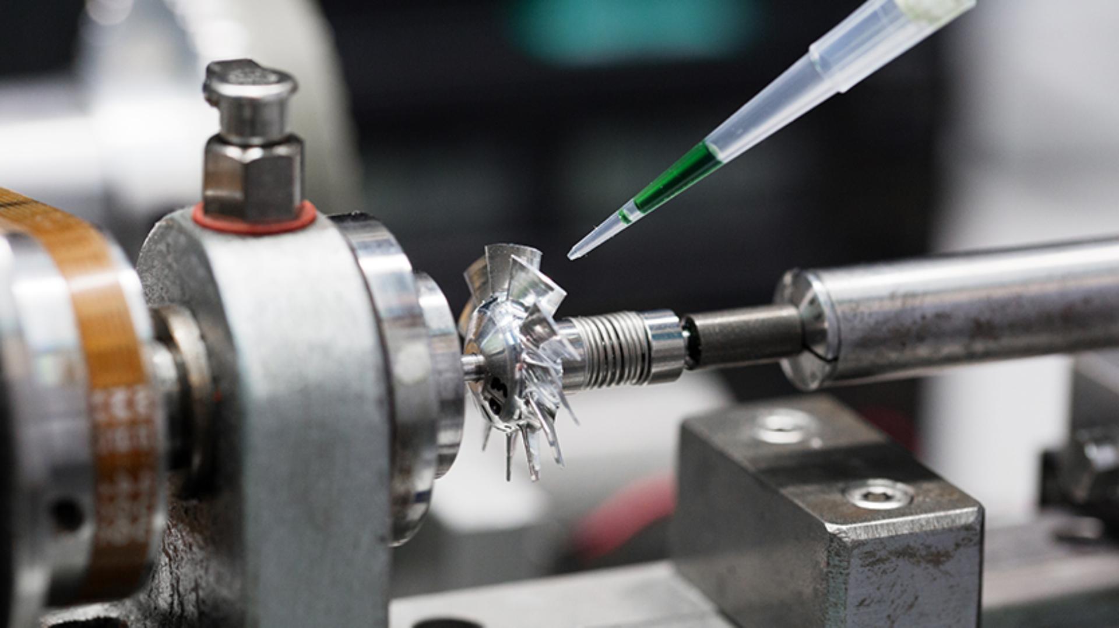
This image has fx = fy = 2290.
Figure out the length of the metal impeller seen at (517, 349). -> 24 millimeters
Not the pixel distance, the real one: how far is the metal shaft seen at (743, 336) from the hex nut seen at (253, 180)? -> 62 millimeters
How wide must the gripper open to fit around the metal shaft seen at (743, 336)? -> 6 millimeters
